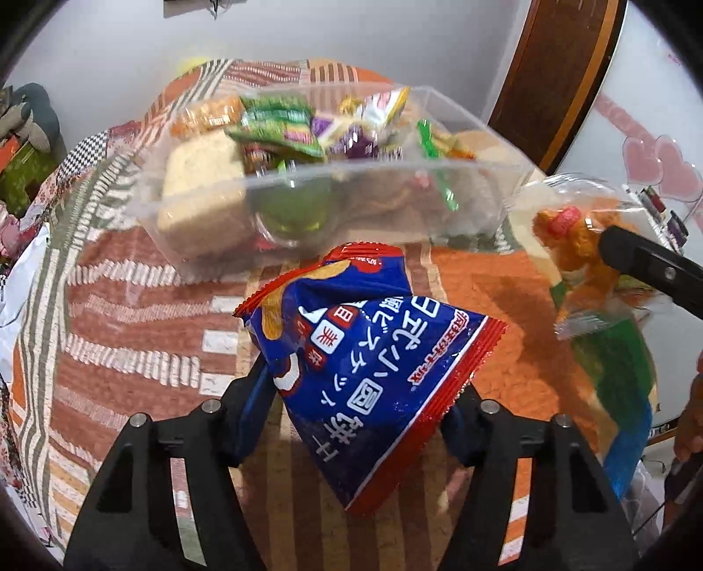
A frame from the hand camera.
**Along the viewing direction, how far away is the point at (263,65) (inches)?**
approx. 19 in

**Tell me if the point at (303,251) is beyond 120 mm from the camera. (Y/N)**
Y

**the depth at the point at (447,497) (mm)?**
approx. 93 mm

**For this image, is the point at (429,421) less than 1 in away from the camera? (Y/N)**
N

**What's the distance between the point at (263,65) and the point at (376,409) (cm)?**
approx. 74 cm

